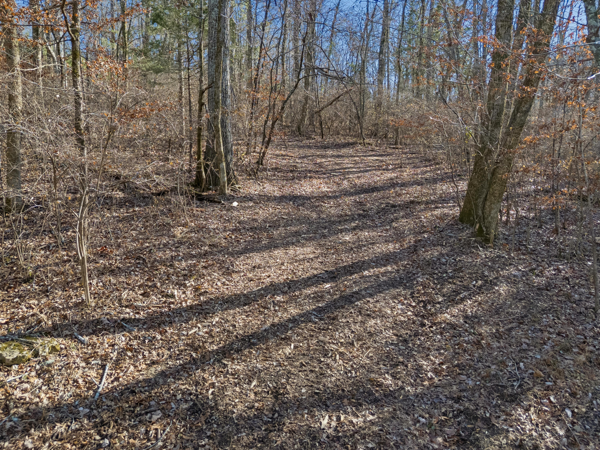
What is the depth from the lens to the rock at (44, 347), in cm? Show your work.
Edge pixels: (26, 343), (59, 344)
Actual size parallel to the image plane ≈ 33.0 cm
Apparent size = √((59 − 26)² + (344 − 343)²) = 33 px
Focal length ≈ 420 px
Depth = focal length × actual size / apparent size = 420 × 33.0 / 33 = 420.0 cm
